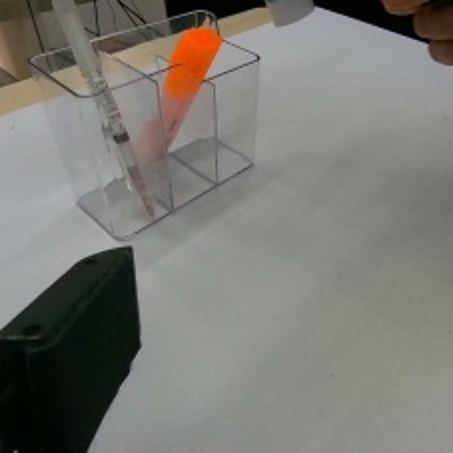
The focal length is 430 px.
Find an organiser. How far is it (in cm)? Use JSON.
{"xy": [188, 162], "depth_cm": 28.5}
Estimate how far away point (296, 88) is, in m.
0.441
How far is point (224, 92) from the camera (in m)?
0.274
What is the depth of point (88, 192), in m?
0.269
